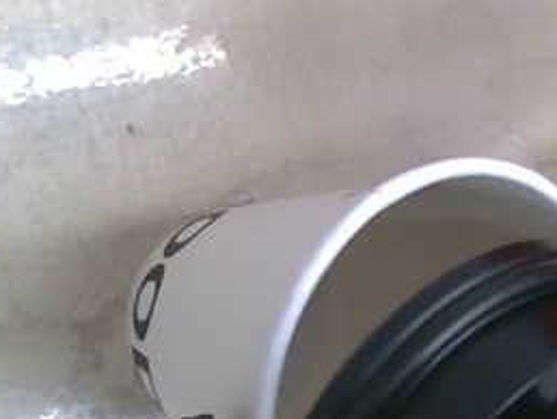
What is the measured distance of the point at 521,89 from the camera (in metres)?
0.30

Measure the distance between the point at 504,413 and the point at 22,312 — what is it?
139 millimetres

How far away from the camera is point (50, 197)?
228mm

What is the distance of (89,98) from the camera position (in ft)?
0.76

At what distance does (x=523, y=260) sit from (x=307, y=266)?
38 millimetres

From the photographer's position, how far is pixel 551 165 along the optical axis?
30.8 centimetres

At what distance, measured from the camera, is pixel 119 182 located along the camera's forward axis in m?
0.23

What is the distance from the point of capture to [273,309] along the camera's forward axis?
5.65 inches

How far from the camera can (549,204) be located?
6.50 inches

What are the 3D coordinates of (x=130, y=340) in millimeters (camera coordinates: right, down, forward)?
(-38, 35, 228)

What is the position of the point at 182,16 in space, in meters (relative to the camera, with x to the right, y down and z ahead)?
(-0.025, -0.051, 0.242)

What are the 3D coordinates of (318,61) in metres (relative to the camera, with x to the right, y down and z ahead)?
(0.013, -0.044, 0.262)

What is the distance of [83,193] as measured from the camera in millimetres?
231

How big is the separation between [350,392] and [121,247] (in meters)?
0.11

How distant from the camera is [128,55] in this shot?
9.29 inches
